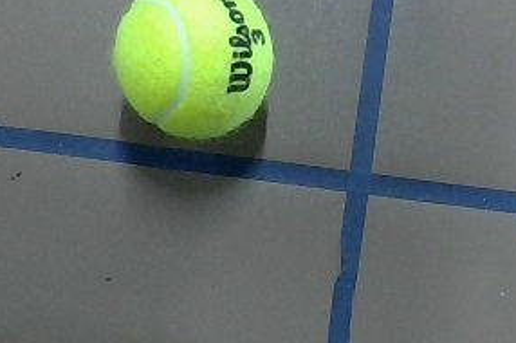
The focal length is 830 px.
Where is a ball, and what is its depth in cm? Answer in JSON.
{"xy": [193, 44], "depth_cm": 32.7}
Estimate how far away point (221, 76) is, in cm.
33.2
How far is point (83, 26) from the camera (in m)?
0.394
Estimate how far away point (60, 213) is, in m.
0.390
